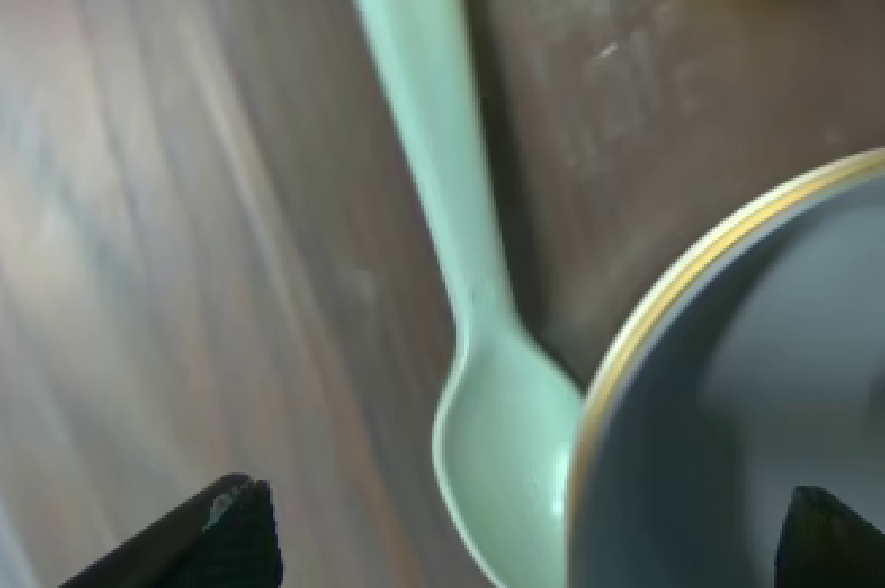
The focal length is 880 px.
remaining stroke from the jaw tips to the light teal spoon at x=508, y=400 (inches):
3
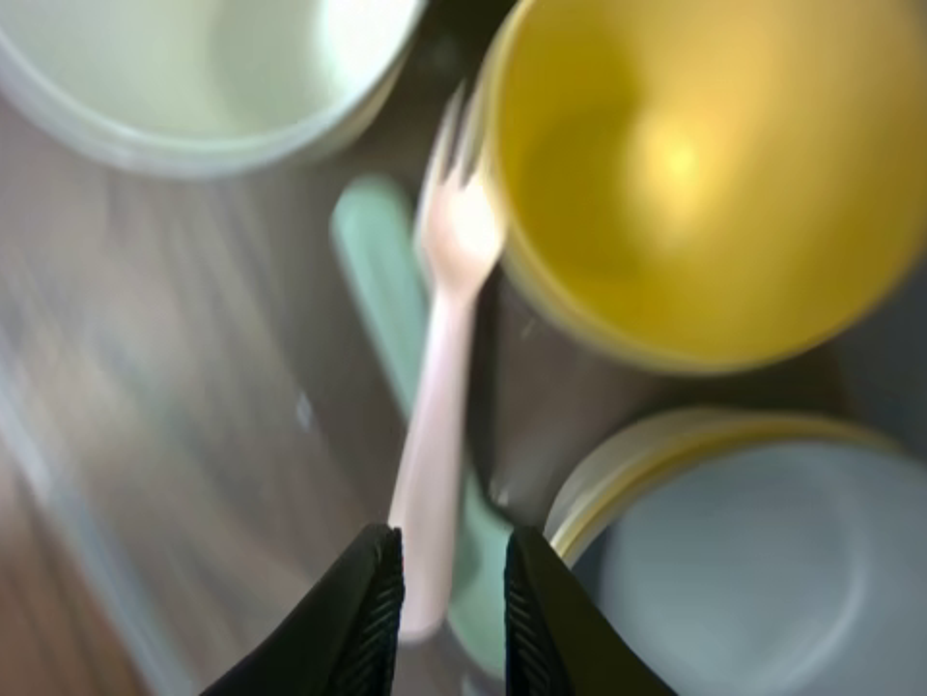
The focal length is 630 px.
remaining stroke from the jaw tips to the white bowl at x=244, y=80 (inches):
5
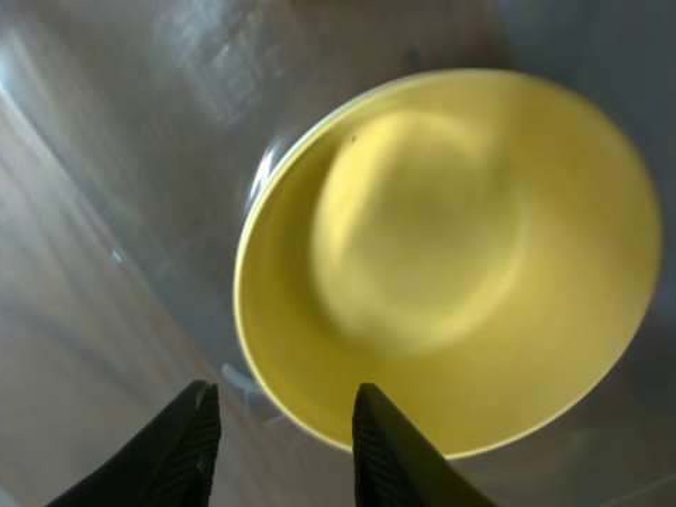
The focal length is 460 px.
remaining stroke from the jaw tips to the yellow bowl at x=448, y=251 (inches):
4
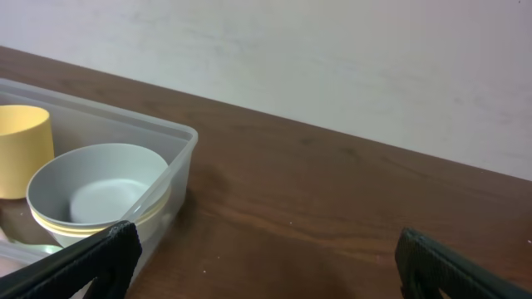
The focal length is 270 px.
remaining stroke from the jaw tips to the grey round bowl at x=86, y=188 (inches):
7
